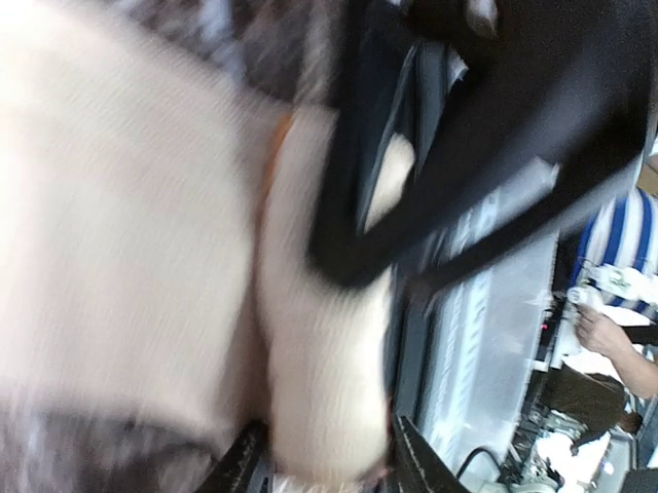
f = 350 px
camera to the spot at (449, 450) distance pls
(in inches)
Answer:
9.3
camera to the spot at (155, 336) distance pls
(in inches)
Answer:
2.8
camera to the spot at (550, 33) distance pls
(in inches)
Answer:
1.3
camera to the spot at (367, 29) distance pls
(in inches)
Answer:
2.7
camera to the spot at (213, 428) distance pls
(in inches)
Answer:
3.3
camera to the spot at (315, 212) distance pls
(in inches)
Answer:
3.1
